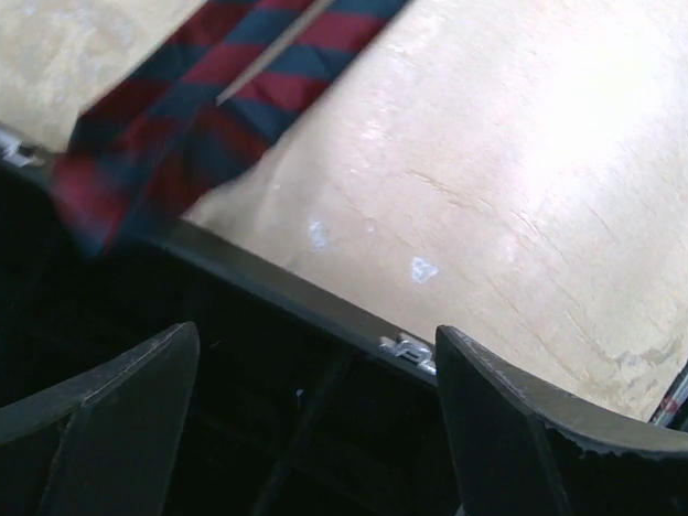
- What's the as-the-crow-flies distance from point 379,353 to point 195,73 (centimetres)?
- around 19.4 cm
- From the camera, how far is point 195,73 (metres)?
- around 0.280 m
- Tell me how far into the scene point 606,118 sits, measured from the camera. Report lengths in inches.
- around 11.5 in
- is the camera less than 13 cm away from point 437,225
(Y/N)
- N
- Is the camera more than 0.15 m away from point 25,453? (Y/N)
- N
